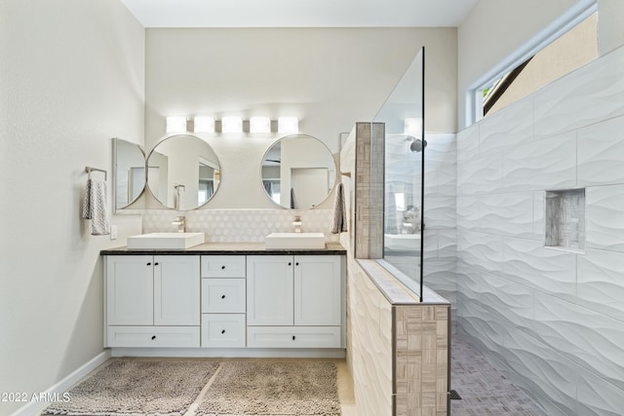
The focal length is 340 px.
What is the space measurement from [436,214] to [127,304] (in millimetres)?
2795

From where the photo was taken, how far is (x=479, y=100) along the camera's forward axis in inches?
121

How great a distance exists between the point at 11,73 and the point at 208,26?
5.99ft

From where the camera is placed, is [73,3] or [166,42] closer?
[73,3]

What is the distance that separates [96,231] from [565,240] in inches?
117

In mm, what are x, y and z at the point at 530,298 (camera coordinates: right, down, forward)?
(1351, 560, 2105)

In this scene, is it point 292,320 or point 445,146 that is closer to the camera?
point 292,320

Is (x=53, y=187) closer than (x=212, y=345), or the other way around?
(x=53, y=187)

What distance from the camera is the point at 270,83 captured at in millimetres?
3275

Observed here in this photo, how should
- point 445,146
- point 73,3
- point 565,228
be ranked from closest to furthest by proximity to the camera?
point 565,228 < point 73,3 < point 445,146

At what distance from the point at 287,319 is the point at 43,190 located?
6.13 ft

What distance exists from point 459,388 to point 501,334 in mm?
503

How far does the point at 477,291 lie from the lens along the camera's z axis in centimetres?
280

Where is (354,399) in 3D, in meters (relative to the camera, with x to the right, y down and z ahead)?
(0.27, 1.23, 2.18)

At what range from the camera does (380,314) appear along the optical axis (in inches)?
54.4

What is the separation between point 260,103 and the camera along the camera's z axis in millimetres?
3283

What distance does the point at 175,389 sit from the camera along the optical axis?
7.50ft

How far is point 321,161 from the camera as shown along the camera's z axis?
329 cm

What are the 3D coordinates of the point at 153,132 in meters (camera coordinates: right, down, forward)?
(-1.54, -0.73, 3.32)

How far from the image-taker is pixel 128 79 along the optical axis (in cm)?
302

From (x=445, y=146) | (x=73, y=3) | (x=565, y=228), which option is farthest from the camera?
(x=445, y=146)

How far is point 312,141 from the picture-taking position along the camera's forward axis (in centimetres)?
329

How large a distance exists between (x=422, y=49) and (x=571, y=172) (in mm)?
1198
